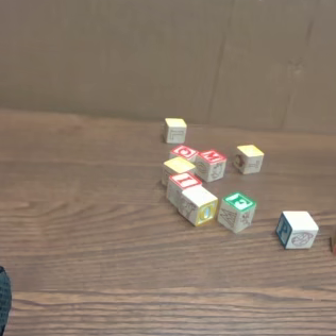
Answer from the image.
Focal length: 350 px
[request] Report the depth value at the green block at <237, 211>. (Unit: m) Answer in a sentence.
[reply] From where the picture was taken, the green block at <237, 211> is about 0.37 meters away.
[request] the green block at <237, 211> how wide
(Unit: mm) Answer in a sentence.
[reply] The real-world width of the green block at <237, 211> is close to 39 millimeters.
